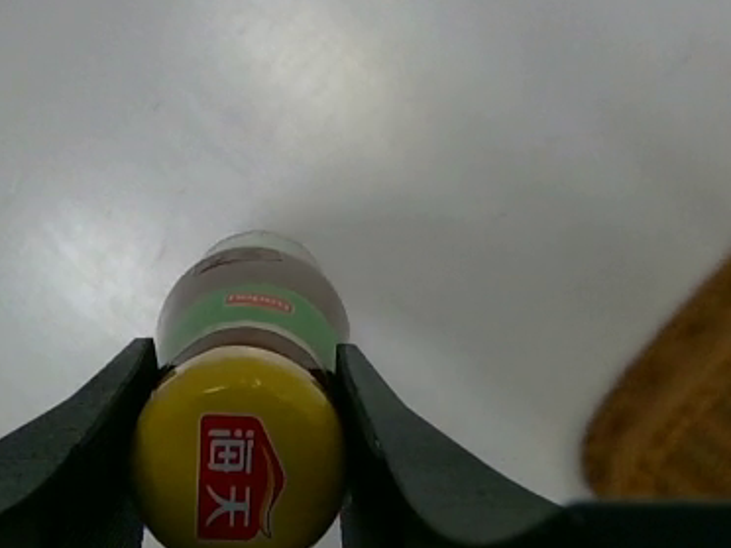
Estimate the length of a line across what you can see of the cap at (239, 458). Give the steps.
Actual size ≈ 3.0 cm
Edge pixels: (132, 458), (342, 458)
Apparent size = 342 − 132 = 210 px
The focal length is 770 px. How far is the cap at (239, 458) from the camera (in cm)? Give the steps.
Depth = focal length × actual size ÷ apparent size = 770 × 3.0 ÷ 210 = 11.0 cm
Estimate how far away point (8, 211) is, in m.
0.369
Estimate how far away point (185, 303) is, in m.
0.149
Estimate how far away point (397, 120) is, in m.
0.363
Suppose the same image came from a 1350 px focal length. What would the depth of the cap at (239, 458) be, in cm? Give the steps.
Depth = focal length × actual size ÷ apparent size = 1350 × 3.0 ÷ 210 = 19.3 cm
